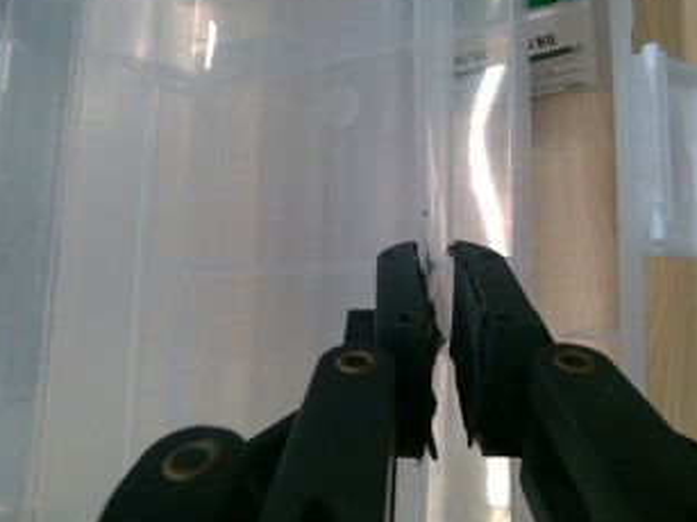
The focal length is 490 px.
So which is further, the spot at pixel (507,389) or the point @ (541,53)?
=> point @ (541,53)
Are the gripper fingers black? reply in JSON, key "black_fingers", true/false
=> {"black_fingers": true}
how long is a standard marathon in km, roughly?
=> about 42.2 km
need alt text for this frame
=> Black gripper fingers straddling the wall of a clear plastic container, seen from above.
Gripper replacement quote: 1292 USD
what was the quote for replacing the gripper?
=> The quote was 1292 USD.
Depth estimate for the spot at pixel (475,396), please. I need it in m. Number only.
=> 0.080
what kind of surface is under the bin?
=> It's a light wood-grain surface, like a tabletop.
